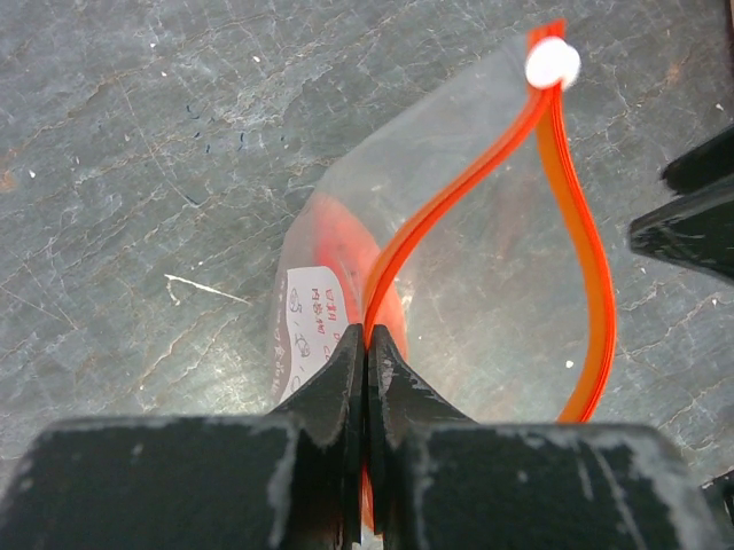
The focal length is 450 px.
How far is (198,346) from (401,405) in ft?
0.973

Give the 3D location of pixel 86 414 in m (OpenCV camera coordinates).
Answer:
(-0.214, 0.104, 0.329)

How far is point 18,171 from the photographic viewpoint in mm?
328

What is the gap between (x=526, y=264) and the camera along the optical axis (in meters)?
0.385

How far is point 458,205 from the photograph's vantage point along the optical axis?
37.7cm

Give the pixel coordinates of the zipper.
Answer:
(459,183)

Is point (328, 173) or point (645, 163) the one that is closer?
point (328, 173)

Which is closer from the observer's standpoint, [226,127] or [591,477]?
[591,477]

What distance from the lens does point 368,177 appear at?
0.365 metres

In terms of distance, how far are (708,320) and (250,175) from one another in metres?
0.428

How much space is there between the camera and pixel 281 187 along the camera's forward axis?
35.6 cm

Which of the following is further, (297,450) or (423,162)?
(423,162)

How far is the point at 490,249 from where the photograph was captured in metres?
0.380

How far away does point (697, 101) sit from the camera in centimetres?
41.7

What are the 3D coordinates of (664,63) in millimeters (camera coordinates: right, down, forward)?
(271, -197, 413)

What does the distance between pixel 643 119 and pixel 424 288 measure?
26.0cm

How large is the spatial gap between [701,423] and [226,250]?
17.55 inches

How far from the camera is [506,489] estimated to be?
30 millimetres
